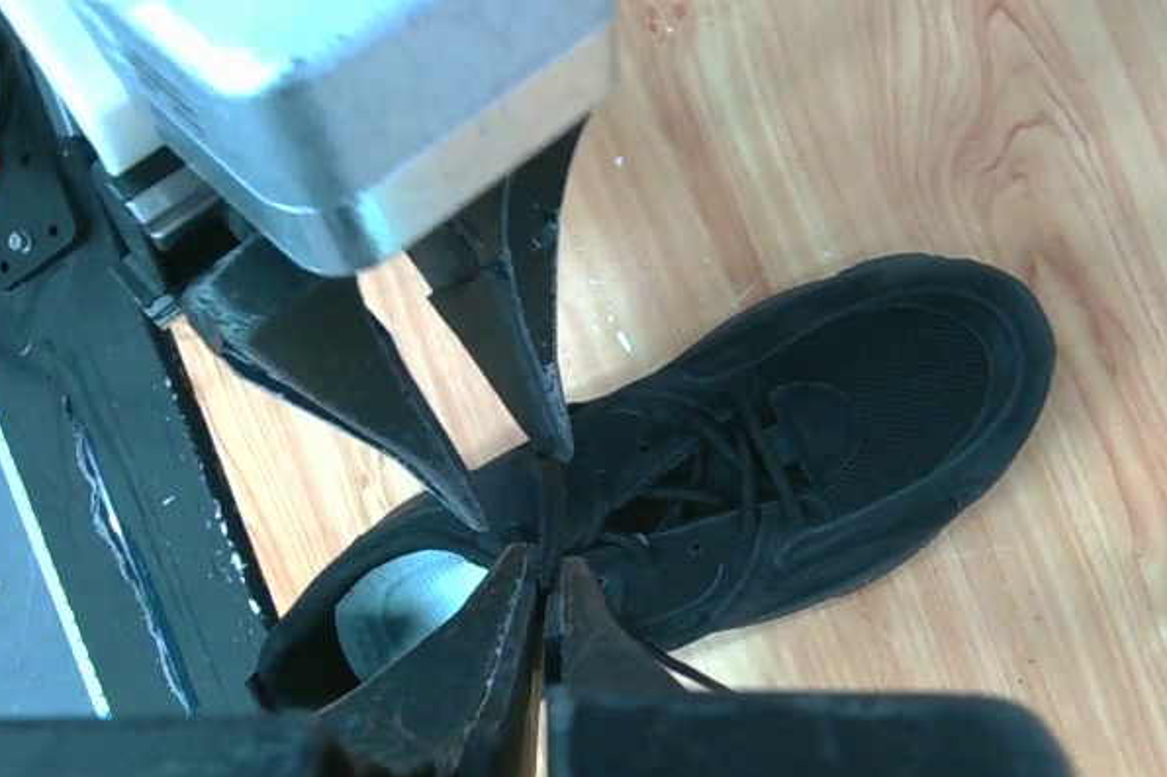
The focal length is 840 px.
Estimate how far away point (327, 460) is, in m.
0.390
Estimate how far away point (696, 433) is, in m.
0.249
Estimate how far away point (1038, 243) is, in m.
0.284
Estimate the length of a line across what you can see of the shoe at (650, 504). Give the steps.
Actual size ≈ 8.6 cm
Edge pixels: (595, 401), (719, 631)
Apparent size = √((719 - 595)² + (631 - 401)²) = 261 px
